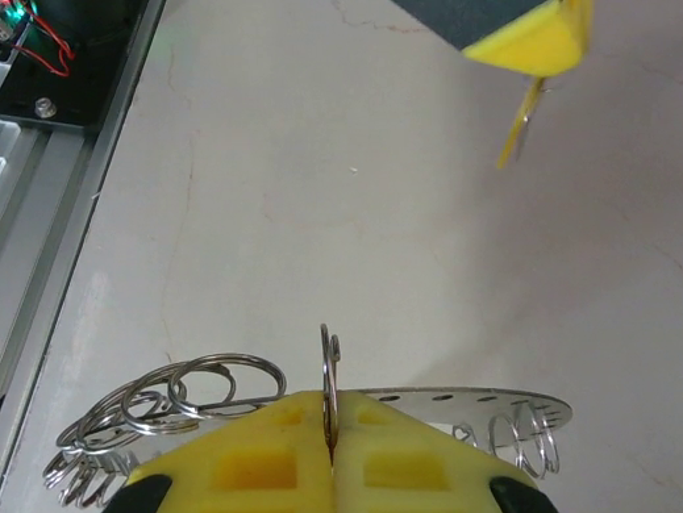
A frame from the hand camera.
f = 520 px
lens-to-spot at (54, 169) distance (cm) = 32
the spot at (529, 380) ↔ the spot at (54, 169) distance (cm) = 33
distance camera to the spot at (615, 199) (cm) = 40
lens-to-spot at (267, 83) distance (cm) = 39
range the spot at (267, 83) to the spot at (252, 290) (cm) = 17
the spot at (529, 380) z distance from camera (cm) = 32
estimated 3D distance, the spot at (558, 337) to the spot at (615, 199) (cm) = 13
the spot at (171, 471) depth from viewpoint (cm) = 7
